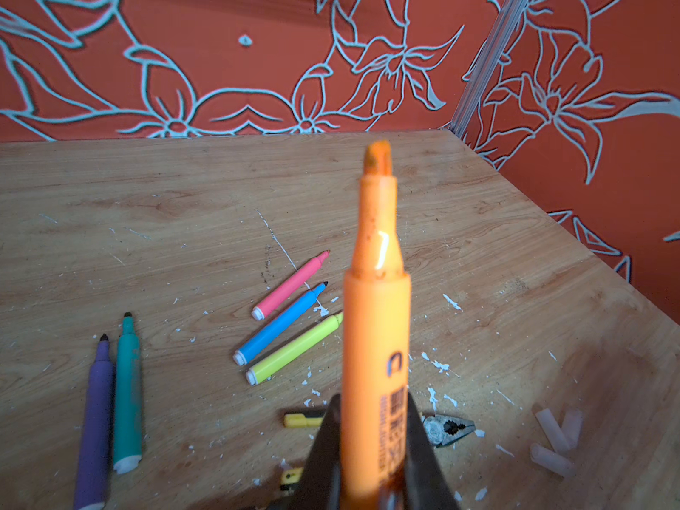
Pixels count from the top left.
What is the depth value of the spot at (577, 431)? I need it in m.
About 0.285 m from the camera.
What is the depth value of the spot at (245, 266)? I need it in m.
About 0.353 m from the camera.
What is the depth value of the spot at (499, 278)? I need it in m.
About 0.421 m from the camera.
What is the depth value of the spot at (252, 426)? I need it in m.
About 0.253 m from the camera.
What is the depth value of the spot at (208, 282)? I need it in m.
About 0.332 m from the camera.
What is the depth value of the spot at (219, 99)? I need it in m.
About 0.506 m from the camera.
